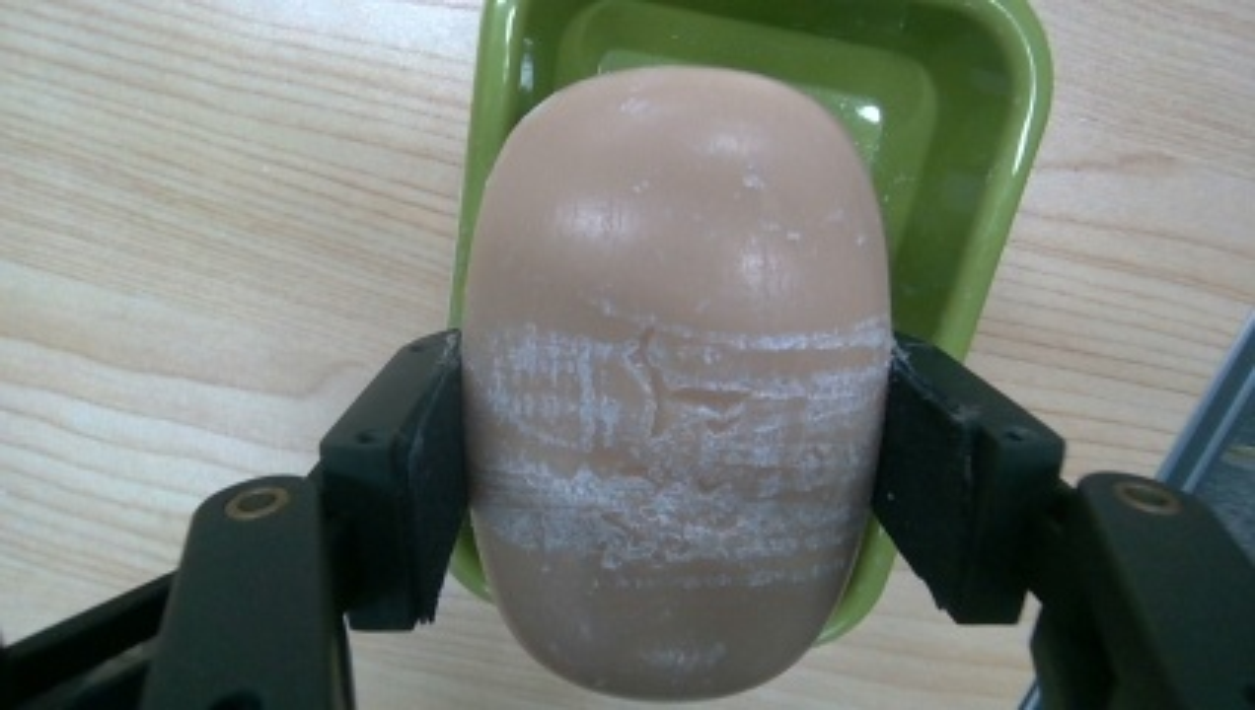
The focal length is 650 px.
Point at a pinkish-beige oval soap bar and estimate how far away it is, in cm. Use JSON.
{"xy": [676, 338], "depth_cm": 6.7}
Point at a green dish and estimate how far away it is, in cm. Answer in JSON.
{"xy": [924, 69], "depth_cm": 12.2}
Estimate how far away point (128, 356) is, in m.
0.152
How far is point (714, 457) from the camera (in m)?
0.071
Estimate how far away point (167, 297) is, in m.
0.148
